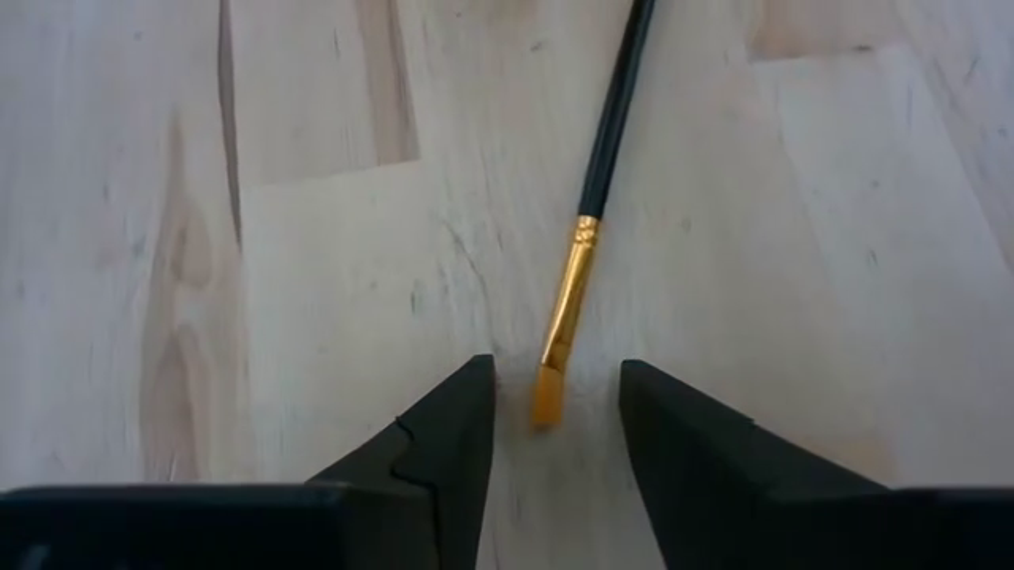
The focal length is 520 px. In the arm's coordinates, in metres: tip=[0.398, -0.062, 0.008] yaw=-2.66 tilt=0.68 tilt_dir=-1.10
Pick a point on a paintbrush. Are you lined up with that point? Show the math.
Paintbrush: at (590, 222)
Going straight down, the gripper lands at: (558, 379)
Gap right in the image ~ 0.007 m
Gap up in the image ~ 0.033 m
Image right, in the arm's axes = (cos(yaw), sin(yaw)) = (cos(-2.66), sin(-2.66)) = (-0.886, -0.463)
Image up, in the arm's axes = (-sin(yaw), cos(yaw)) = (0.463, -0.886)
Move = gap right * image right + gap up * image up = 0.007 * (-0.886, -0.463) + 0.033 * (0.463, -0.886) = (0.009, -0.032) m
New position = tip + move = (0.398, -0.062) + (0.009, -0.032) = (0.407, -0.094) m
Distance to move = sqrt(0.009**2 + (-0.032)**2) = 0.033 m
Lined up (within 0.02 m)? 0.033 >= 0.02, so no
